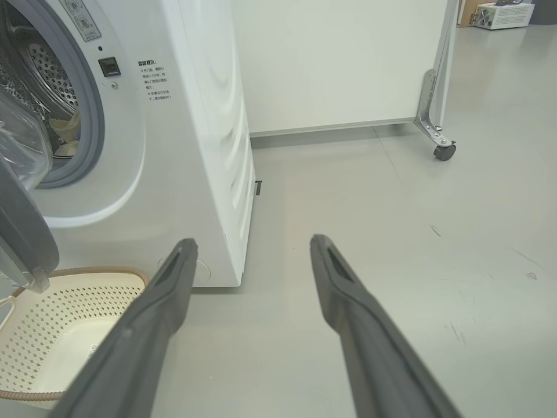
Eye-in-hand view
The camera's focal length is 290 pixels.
The nearer to the camera, of the surface at [409, 107] and the washing machine at [185, 145], is the washing machine at [185, 145].
In camera coordinates, the surface at [318, 172] has a depth of 98 cm.
The range from the camera to the surface at [168, 236] is 51 cm.
Taking depth into account, the surface at [523, 277] and the washing machine at [185, 145] are 70 cm apart.
Looking at the surface at [367, 70] and the surface at [523, 277], the one further back is the surface at [367, 70].
